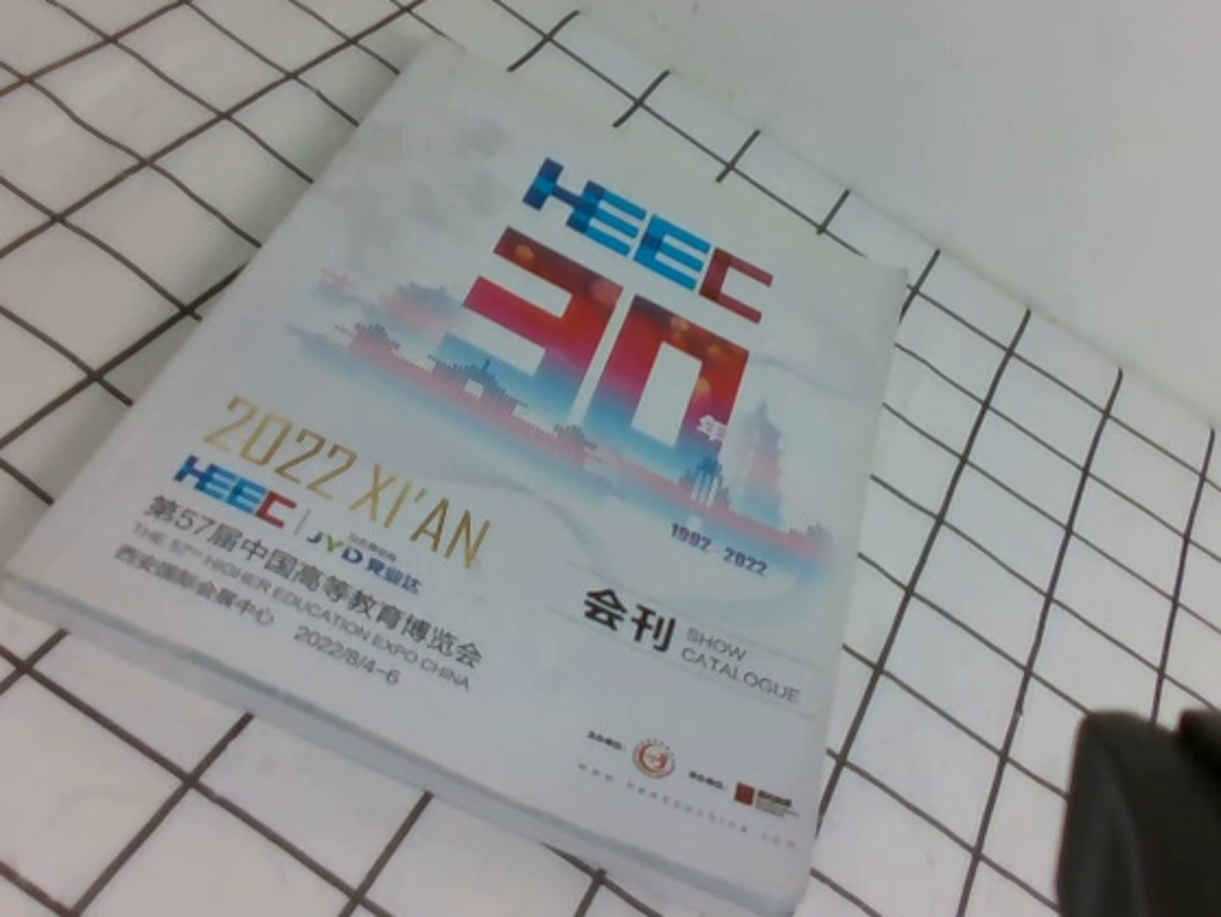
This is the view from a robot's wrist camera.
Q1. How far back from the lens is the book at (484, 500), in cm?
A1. Around 39.1 centimetres.

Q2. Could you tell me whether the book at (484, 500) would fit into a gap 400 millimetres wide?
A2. Yes.

